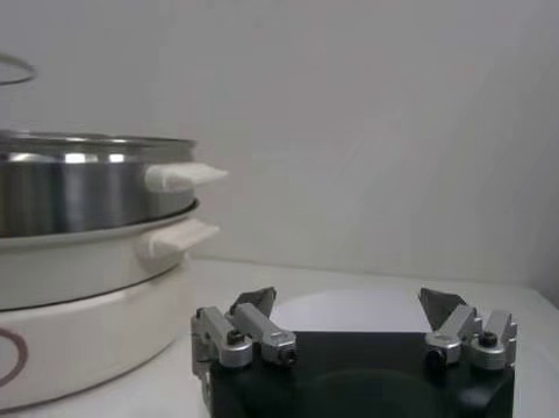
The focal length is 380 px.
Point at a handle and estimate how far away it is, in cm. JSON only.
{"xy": [178, 177], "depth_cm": 33.9}
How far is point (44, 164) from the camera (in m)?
0.283
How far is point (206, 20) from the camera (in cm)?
64.0
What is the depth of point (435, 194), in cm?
64.5
